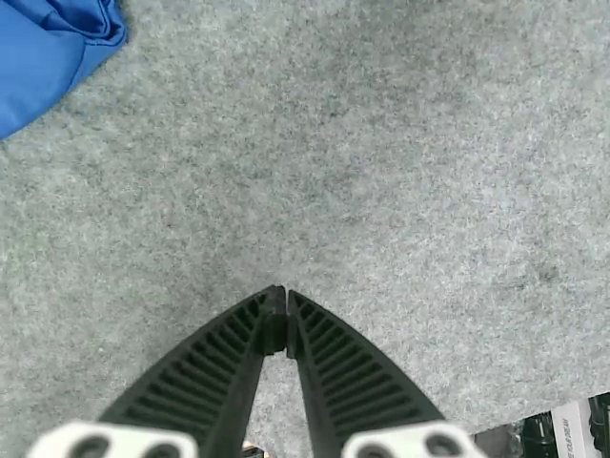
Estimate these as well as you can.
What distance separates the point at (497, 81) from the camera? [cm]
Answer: 24.9
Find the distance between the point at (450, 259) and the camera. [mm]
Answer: 270
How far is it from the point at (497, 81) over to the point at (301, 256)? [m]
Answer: 0.152
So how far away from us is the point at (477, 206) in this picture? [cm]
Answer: 26.5
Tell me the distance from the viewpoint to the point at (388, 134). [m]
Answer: 0.249
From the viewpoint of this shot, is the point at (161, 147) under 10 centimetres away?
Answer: no
